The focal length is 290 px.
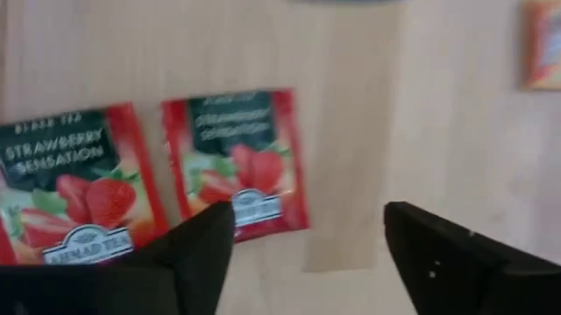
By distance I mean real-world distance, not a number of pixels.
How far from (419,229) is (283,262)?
0.300 feet

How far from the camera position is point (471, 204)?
0.193 m

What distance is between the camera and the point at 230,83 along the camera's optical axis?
0.140 meters

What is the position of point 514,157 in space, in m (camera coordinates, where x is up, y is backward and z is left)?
(0.000, -0.202, -0.167)

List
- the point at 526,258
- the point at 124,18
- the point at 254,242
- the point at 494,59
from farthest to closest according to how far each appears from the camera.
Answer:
the point at 494,59 → the point at 254,242 → the point at 124,18 → the point at 526,258

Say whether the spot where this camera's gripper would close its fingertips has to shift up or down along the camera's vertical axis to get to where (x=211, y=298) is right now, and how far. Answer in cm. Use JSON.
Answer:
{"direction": "down", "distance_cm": 2.2}

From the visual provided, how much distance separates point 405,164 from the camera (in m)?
0.175

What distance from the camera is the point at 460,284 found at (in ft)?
0.217

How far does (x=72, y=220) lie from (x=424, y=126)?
195 mm

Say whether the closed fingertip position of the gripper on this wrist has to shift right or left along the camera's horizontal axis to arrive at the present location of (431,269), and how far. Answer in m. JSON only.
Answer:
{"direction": "right", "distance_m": 0.030}

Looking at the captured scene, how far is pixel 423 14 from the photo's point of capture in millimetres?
170

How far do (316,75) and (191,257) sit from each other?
11.8 cm

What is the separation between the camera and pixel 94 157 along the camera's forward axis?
0.404 ft

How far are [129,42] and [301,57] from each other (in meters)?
0.082

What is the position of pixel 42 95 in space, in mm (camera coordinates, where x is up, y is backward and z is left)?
(26, -118, 101)

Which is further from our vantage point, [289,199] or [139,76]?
[289,199]

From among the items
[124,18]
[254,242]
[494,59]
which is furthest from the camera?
[494,59]

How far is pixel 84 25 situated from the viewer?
121mm

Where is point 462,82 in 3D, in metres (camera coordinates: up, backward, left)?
(0.048, -0.183, -0.117)

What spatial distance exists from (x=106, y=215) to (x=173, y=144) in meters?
0.043

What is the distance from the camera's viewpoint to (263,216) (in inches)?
5.84

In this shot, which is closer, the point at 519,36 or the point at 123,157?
the point at 123,157

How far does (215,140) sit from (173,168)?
0.024 metres

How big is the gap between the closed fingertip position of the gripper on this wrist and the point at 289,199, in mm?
44

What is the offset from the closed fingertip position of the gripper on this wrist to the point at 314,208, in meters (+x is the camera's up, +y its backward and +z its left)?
(-0.011, -0.049, -0.007)

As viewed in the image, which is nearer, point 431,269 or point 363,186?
point 431,269

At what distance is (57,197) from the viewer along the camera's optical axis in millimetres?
120
